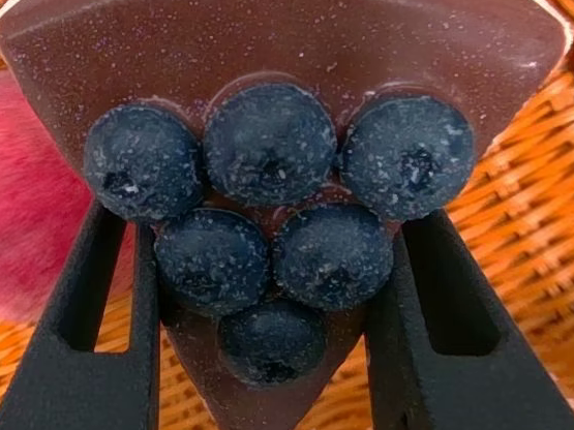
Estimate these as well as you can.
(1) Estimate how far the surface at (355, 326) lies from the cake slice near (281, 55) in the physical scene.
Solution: 0.044 metres
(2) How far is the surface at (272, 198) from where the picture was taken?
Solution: 0.078 metres
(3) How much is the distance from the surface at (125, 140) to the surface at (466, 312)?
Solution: 0.047 metres
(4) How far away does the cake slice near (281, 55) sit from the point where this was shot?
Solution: 0.073 metres
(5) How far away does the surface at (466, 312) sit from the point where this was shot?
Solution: 0.088 metres
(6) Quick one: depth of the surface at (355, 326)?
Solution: 0.101 metres
